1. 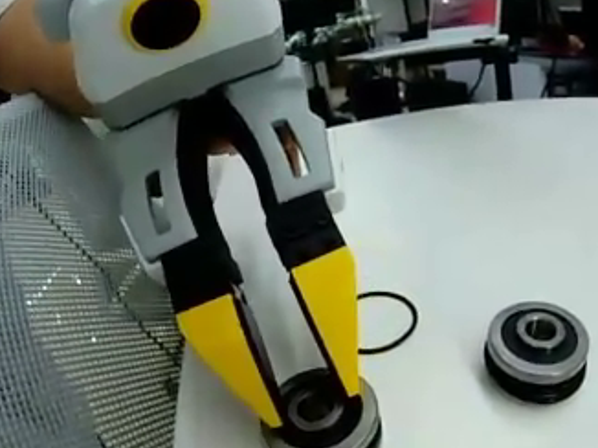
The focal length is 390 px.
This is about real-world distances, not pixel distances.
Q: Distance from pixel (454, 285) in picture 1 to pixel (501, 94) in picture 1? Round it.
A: 0.67 metres
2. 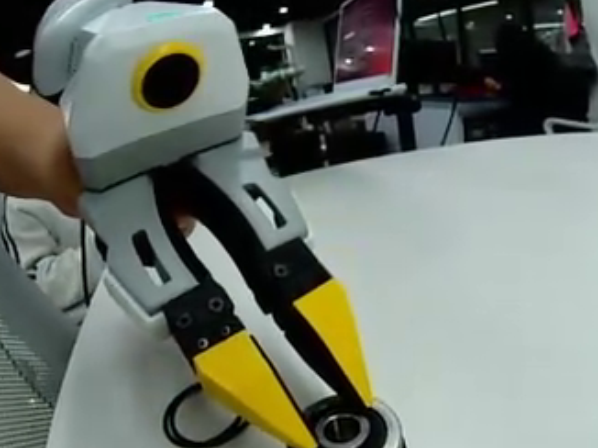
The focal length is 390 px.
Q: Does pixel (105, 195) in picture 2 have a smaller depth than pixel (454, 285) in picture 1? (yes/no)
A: yes
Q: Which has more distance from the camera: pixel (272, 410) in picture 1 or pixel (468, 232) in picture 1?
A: pixel (468, 232) in picture 1
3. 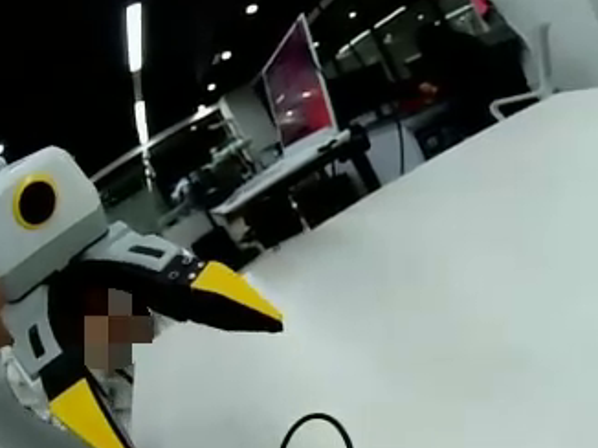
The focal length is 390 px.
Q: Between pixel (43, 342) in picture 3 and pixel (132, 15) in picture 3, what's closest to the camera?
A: pixel (43, 342) in picture 3
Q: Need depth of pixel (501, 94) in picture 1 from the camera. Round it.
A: 0.68 metres
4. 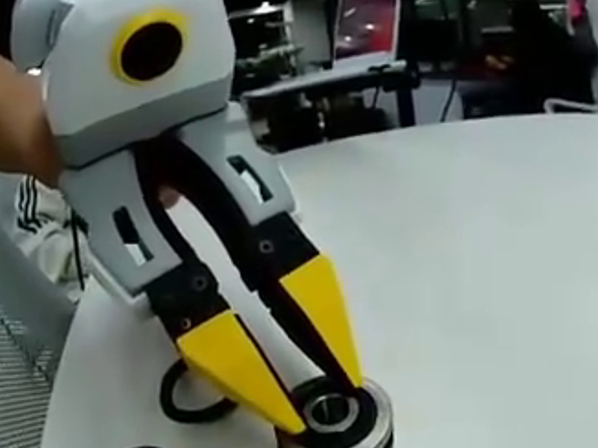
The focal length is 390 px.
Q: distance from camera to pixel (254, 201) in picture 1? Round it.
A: 0.36 metres
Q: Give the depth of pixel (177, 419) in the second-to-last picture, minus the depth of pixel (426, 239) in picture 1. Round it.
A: 0.06 metres
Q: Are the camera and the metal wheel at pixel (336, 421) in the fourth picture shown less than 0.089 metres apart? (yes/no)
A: no
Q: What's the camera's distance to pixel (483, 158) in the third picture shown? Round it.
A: 0.56 metres
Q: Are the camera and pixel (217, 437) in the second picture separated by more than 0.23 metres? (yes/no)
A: no
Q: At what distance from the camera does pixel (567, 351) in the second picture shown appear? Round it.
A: 0.15 metres
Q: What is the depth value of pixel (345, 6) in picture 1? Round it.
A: 3.72 metres
